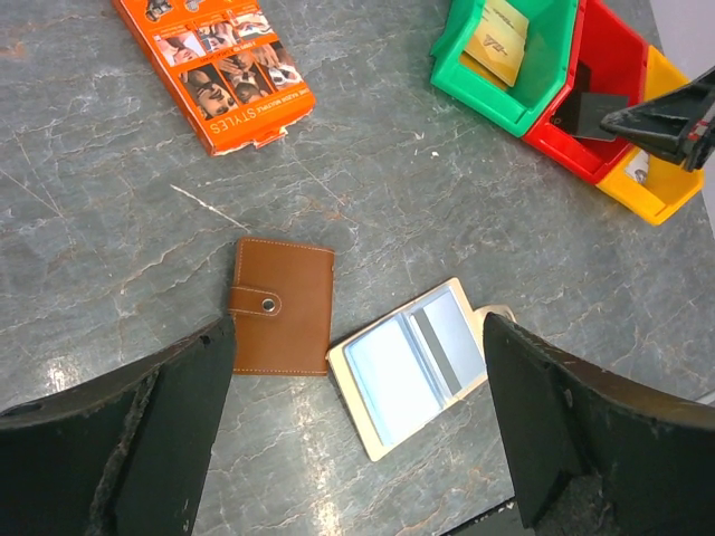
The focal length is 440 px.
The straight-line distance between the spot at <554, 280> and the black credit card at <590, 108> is 0.198 m.
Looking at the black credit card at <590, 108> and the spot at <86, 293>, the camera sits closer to the spot at <86, 293>.
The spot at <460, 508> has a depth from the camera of 0.398 m.
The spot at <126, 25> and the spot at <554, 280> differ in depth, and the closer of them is the spot at <126, 25>.
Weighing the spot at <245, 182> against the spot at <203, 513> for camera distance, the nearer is the spot at <203, 513>.
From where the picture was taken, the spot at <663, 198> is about 0.560 m away.
